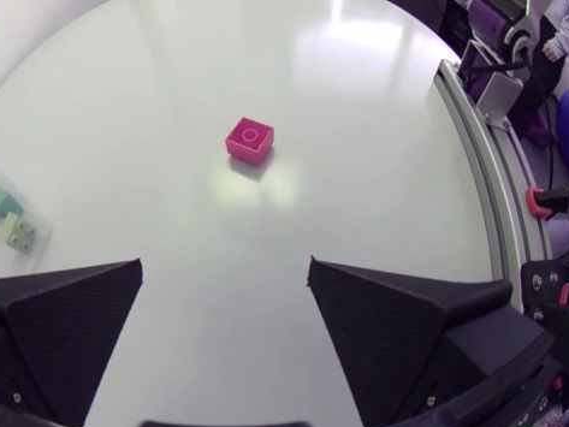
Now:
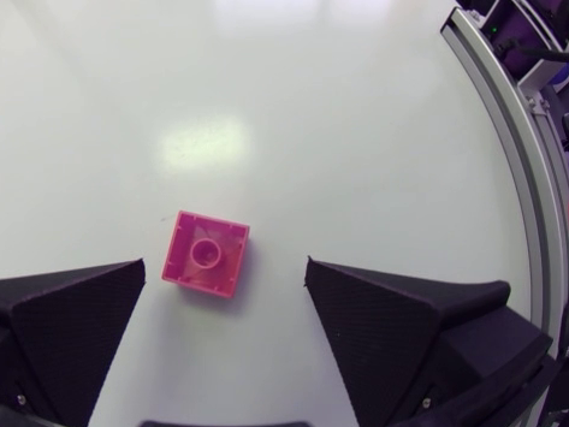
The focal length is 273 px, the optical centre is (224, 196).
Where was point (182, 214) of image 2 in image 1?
[243, 119]
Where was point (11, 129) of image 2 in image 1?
[143, 78]
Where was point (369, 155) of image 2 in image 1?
[350, 127]
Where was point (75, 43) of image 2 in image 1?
[195, 46]
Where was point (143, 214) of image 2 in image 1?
[220, 127]
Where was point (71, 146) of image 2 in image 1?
[186, 93]
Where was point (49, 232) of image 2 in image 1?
[159, 128]
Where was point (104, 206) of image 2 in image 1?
[198, 121]
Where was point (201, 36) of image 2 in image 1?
[272, 59]
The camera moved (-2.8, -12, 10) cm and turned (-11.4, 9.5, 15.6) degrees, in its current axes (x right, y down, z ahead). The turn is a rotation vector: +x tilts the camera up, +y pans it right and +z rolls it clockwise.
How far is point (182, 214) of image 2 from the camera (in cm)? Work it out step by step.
Same point in image 1: (243, 119)
Lens distortion: small
Without the rotation = (243, 119) rotated by (11.4, -9.5, -15.6) degrees = (166, 59)
Parallax in y = 59 − 214 = -155 px
Pixels from centre = 59 − 196 = -137 px
Depth = (focal length × move down − pixels from centre × move ahead) / parallax = (273 × (-12) − (-137) × 10) / (-155) = (-3276 − (-1370)) / (-155) = -1906 / (-155) = 12.3 cm
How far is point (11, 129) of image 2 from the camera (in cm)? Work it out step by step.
Same point in image 1: (143, 78)
Lens distortion: too large to triangulate
Estimated depth ≈ 17.3 cm
